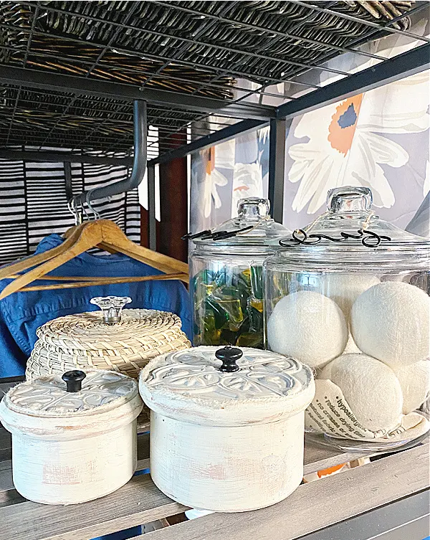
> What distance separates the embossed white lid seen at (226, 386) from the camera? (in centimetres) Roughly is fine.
Roughly 53 centimetres from the viewpoint.
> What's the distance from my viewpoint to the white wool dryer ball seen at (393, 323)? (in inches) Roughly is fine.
Roughly 23 inches from the viewpoint.
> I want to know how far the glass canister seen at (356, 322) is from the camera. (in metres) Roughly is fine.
0.60 metres from the camera.
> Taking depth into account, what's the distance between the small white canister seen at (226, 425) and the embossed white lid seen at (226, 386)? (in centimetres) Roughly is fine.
approx 3 centimetres
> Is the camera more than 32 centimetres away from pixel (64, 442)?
yes
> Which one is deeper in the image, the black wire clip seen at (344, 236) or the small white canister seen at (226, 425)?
The black wire clip is the farther one.
